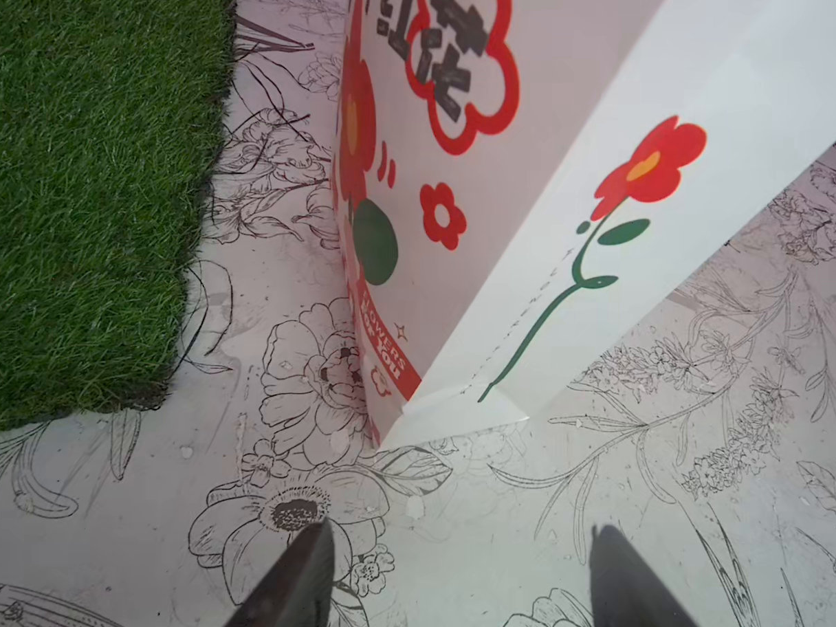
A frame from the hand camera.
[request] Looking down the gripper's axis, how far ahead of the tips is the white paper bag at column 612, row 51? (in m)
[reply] about 0.042 m
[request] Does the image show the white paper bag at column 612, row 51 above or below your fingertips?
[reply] above
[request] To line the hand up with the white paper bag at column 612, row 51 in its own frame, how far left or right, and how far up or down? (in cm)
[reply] 3.0 cm to the right / 8.6 cm up
